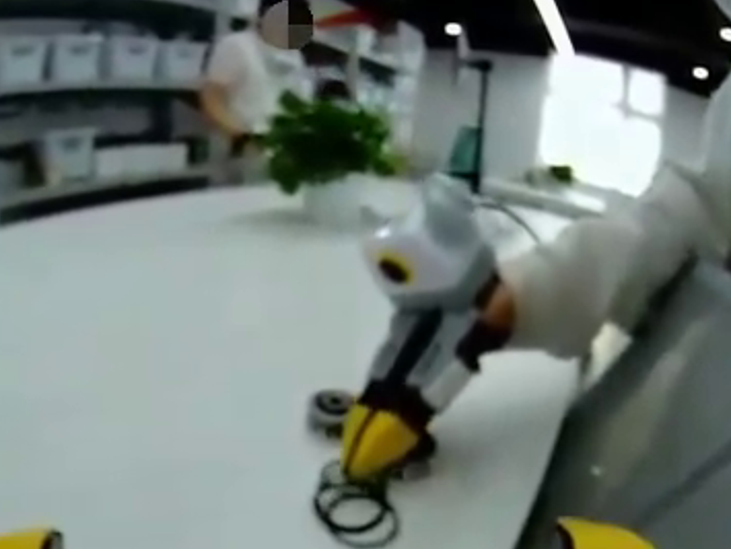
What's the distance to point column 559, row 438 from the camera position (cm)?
It's about 38.8 cm away.
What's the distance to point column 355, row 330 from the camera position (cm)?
It's about 49.1 cm away.
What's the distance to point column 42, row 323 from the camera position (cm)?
It's about 40.1 cm away.
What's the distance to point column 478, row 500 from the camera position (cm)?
It's about 26.1 cm away.
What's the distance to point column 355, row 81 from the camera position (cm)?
It's about 361.4 cm away.
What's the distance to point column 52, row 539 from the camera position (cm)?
It's about 7.2 cm away.
